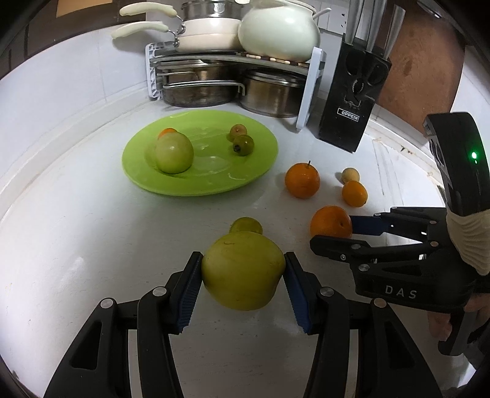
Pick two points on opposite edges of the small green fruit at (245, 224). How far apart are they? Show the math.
Real size: about 2.6 cm
Opposite edges: (231, 224), (261, 225)
Size in the image = sqrt((261 - 231)^2 + (225 - 224)^2) = 30 px
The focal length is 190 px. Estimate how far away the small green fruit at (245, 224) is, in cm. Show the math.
Distance = focal length * real size / size in the image = 190 * 2.6 / 30 = 16.5 cm
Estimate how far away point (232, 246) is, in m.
0.101
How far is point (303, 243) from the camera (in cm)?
17.6
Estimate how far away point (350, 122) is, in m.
0.278
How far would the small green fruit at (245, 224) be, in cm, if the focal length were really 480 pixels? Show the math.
Distance = focal length * real size / size in the image = 480 * 2.6 / 30 = 41.6 cm
